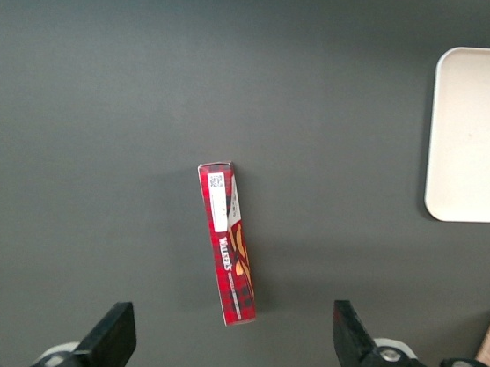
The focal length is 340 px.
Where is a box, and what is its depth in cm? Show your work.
Location: (228, 241)
Endpoints: (214, 163), (241, 322)
Apparent span = sqrt((241 - 214)**2 + (322 - 163)**2) = 161 px
Real span ~ 23.4 cm
Depth = focal length * real span / apparent span = 340 * 23.4 / 161 = 49.4 cm
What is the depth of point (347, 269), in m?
0.554
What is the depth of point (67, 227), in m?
0.526
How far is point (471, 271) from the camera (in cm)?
56.5
